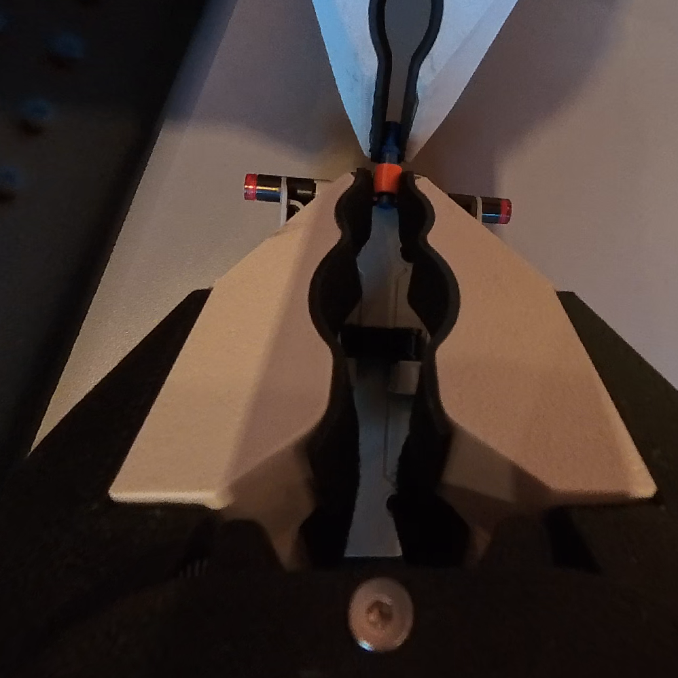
- what is the distance from camera to pixel column 607, row 286 minus the distance to pixel column 434, row 59
[1] 5.3 in [2] 1.3 in [3] 2.7 in
- [3] 2.7 in
- how far pixel column 219, row 400 from pixel column 165, row 609
[1] 0.2 in [2] 1.1 in [3] 0.5 in
- [2] 1.1 in
- So how far away from us is pixel column 165, row 609 in this picture?
[1] 1.4 in [2] 6.0 in [3] 2.3 in [4] 3.7 in
- [3] 2.3 in
